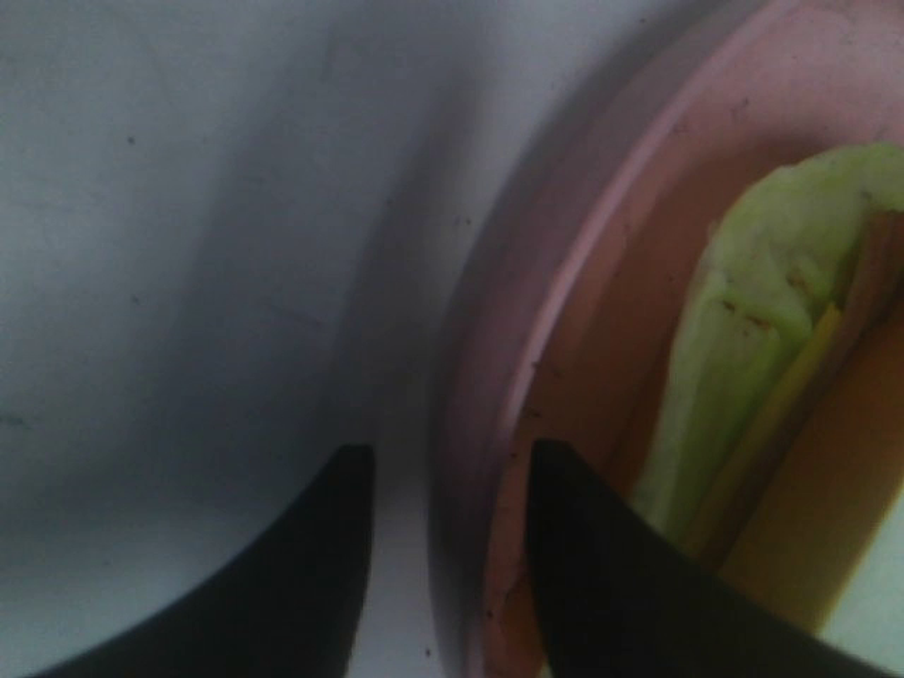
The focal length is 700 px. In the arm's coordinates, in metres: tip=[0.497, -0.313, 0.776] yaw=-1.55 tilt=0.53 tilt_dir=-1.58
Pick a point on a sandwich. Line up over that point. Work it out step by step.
Sandwich: at (763, 324)
Going straight down, the gripper lands at: (409, 451)
Gap right in the image ≈ 0.065 m
Gap up in the image ≈ 0.022 m
Image right, in the arm's axes = (cos(yaw), sin(yaw)) = (cos(-1.55), sin(-1.55)) = (0.021, -1.000)
Image up, in the arm's axes = (-sin(yaw), cos(yaw)) = (1.000, 0.021)
Move = gap right · image right + gap up · image up = 0.065 · (0.021, -1.000) + 0.022 · (1.000, 0.021) = (0.023, -0.065) m
New position = tip + move = (0.497, -0.313) + (0.023, -0.065) = (0.520, -0.378) m
Distance to move = √(0.023² + (-0.065)²) = 0.069 m
Lined up before moving (within 0.02 m)? 0.069 ≥ 0.02, so no
